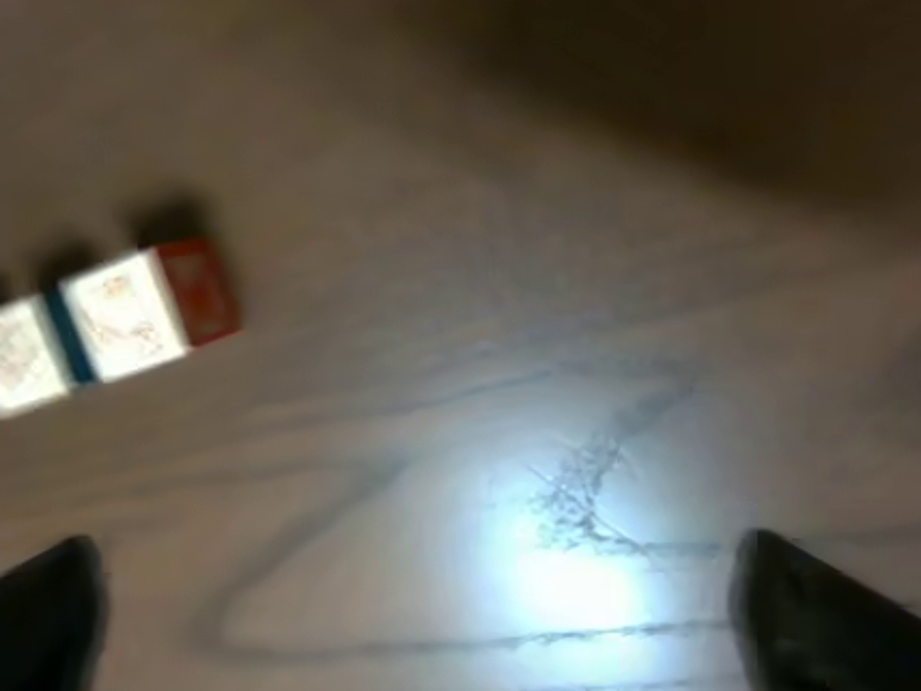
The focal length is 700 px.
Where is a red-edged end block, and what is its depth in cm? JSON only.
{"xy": [190, 263], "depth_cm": 19.9}
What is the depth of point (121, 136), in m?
0.213
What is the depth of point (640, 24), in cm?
16.6
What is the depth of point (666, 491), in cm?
18.6
